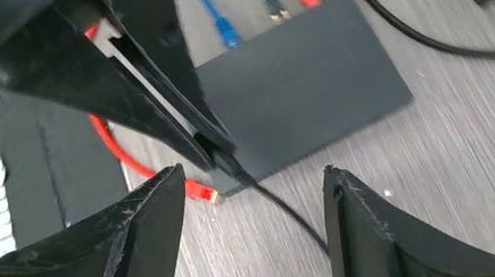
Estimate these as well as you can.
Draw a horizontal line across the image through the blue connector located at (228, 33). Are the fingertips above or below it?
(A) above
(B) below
(B)
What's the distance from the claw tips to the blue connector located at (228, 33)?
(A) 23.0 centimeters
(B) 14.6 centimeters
(A)
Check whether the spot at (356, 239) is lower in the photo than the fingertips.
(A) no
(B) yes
(B)
